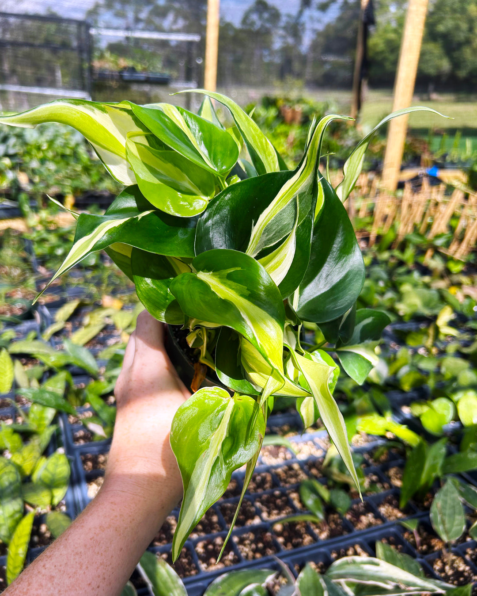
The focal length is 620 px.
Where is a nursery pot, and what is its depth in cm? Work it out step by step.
Pixel: (186, 359)
Opposite edges: (165, 325), (227, 390)
Size in pixels = √((227 − 165)² + (390 − 325)²) = 90 px
Real size ≈ 7.9 cm
Distance = focal length × real size ÷ size in pixels = 620 × 7.9 ÷ 90 = 54.4 cm
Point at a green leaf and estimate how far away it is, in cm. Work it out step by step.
Pixel: (210, 450)
Opposite edges: (174, 558), (229, 395)
Size in pixels = √((229 − 174)² + (558 − 395)²) = 172 px
Real size ≈ 11.8 cm
Distance = focal length × real size ÷ size in pixels = 620 × 11.8 ÷ 172 = 42.5 cm
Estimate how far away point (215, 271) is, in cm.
41.4
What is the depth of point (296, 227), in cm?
41.9
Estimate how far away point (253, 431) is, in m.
0.431
